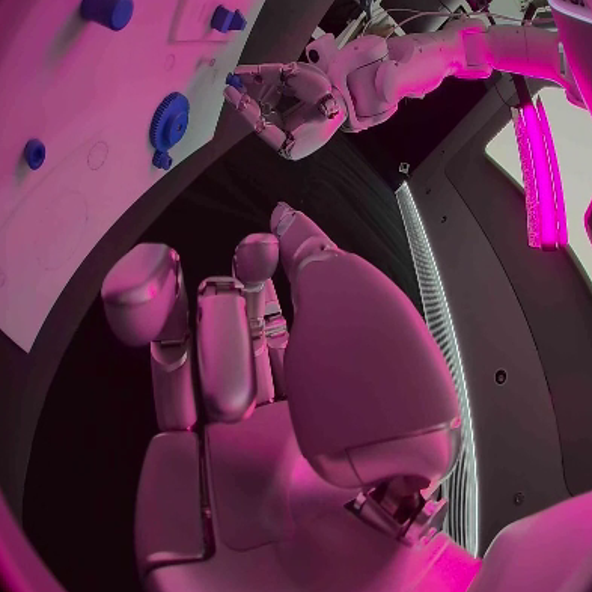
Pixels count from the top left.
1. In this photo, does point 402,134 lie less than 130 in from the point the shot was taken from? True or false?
true
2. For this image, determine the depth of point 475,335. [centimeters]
110.2
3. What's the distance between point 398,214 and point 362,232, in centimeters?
114.8
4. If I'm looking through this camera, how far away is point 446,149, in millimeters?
1912
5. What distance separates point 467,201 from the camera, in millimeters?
1466
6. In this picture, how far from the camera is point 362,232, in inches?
58.9
